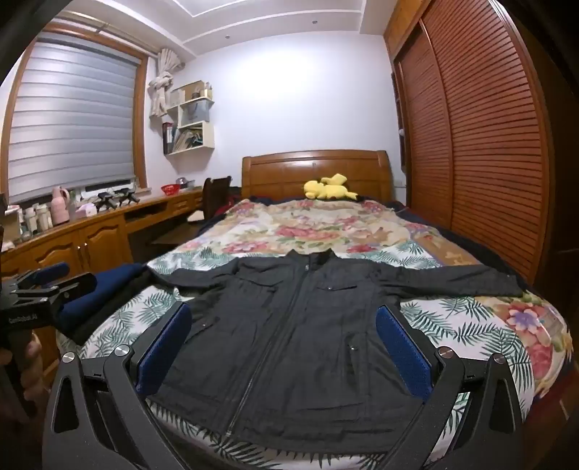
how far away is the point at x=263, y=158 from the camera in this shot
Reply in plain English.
Depth: 6.9 ft.
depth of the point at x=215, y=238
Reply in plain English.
Estimated at 4.0 ft.
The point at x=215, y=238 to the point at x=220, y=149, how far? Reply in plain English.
Roughly 4.5 ft.
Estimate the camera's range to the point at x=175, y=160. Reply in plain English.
Looks like 7.3 ft.
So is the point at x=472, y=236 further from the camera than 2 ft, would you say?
Yep
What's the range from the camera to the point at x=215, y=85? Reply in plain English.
I'd say 6.4 ft.
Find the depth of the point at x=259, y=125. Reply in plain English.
The depth is 6.7 ft.
